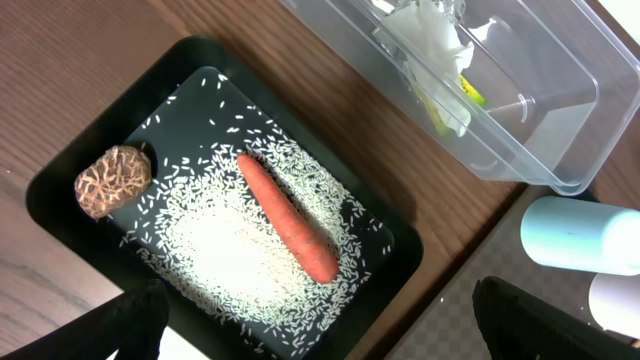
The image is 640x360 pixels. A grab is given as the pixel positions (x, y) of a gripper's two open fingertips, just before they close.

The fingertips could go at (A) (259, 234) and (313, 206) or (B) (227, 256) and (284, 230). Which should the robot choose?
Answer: A

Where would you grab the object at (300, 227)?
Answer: [[263, 234], [305, 201]]

